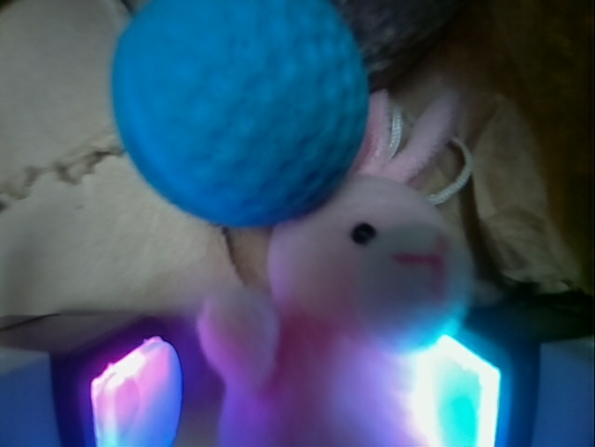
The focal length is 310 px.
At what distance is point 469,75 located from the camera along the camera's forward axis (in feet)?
0.227

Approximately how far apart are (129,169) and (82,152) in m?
0.012

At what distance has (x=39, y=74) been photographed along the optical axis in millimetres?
67

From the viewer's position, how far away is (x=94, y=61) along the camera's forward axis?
0.069 metres

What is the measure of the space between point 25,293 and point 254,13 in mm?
74

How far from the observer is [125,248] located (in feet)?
0.225

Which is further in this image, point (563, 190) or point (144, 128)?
point (563, 190)

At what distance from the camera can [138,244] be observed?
69 millimetres

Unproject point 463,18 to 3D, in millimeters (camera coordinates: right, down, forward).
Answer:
(40, -47, 63)

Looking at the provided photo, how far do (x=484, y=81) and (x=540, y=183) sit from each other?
0.027 meters

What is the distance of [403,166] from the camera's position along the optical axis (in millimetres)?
67

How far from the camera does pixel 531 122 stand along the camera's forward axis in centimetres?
6.4

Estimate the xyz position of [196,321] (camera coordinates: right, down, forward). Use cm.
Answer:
(-2.0, 2.2, 7.0)

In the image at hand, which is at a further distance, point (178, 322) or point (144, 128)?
point (178, 322)

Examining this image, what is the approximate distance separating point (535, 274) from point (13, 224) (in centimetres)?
11.7

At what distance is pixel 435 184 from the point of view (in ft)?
0.244

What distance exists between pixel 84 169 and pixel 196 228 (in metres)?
0.029

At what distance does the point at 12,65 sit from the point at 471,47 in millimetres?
109

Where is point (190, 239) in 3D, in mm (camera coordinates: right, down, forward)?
(-21, 3, 71)

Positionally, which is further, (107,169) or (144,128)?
(107,169)

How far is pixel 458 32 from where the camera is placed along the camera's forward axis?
0.066m
